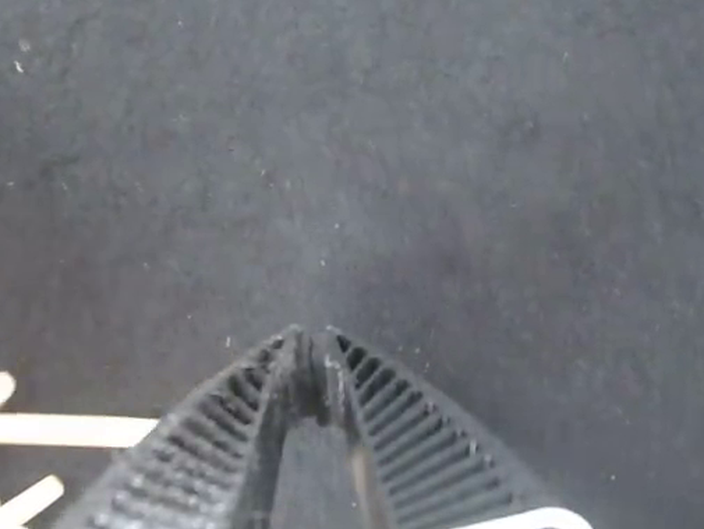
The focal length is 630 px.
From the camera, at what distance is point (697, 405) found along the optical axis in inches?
5.74

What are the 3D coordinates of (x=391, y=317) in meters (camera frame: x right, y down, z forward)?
(0.009, 0.013, 0.152)

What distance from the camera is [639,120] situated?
153 mm

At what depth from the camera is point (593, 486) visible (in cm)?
14.5

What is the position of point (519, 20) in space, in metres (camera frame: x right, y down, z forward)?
(0.042, -0.061, 0.157)

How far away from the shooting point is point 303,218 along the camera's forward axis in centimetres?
15.5

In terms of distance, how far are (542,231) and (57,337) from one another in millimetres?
120

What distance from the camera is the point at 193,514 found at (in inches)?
3.31

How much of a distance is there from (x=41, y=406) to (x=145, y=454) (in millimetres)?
75

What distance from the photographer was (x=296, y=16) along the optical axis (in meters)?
0.160

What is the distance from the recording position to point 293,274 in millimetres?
154

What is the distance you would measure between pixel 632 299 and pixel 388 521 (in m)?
0.093

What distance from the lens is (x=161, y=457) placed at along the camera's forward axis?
9.4 centimetres

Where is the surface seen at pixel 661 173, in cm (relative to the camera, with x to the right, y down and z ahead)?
(7.5, -2.2, 15.2)

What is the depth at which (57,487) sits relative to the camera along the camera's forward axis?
0.498ft

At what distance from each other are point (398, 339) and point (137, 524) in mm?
80

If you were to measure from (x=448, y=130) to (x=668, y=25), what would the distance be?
60 mm

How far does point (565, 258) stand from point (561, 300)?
0.40 inches
